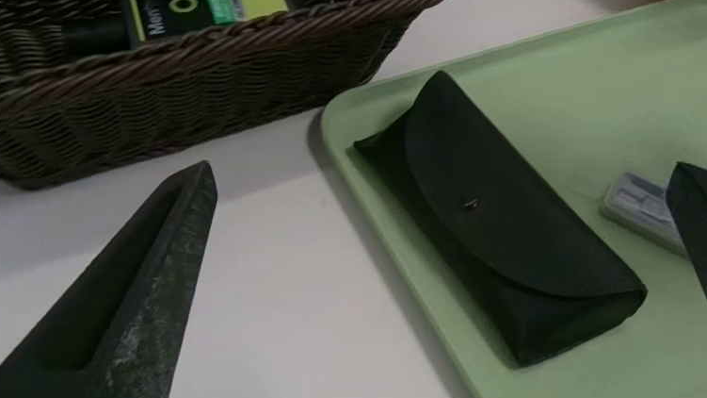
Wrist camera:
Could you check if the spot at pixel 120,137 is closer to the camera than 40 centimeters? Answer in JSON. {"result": true}
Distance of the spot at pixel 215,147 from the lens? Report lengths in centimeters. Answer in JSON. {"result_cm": 37.0}
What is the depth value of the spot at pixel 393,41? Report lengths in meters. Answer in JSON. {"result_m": 0.358}
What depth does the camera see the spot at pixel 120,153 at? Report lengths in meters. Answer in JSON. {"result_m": 0.345}
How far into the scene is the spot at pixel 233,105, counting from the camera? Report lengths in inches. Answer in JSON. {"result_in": 13.8}
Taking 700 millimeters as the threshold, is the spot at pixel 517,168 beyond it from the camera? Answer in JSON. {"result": false}
